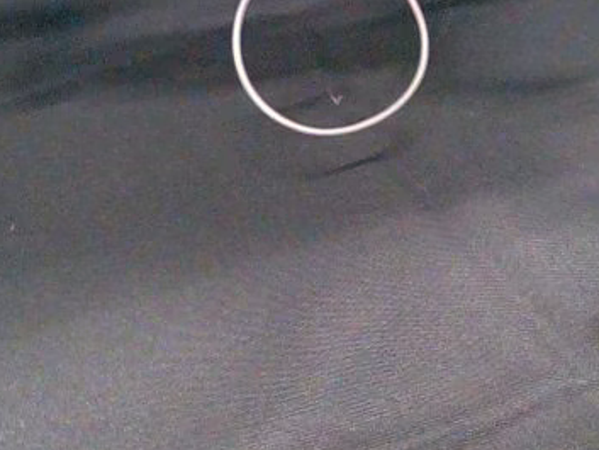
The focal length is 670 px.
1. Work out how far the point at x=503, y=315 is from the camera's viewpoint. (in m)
0.244 m
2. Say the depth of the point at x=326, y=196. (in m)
0.293 m
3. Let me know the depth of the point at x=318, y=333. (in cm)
24.3 cm
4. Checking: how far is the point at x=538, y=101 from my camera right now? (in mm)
331 mm
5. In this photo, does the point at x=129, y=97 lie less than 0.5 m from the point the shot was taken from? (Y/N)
Y
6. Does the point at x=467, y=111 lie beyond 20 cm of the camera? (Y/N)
Y
